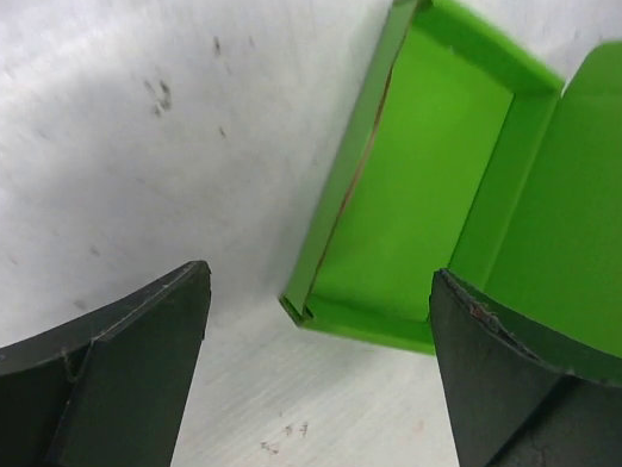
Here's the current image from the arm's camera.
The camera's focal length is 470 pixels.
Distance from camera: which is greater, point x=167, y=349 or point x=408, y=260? point x=408, y=260
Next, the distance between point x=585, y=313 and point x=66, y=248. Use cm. 18.0 centimeters
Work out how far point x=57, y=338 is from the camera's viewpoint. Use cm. 8.8 centimeters
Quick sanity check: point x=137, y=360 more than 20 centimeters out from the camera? no
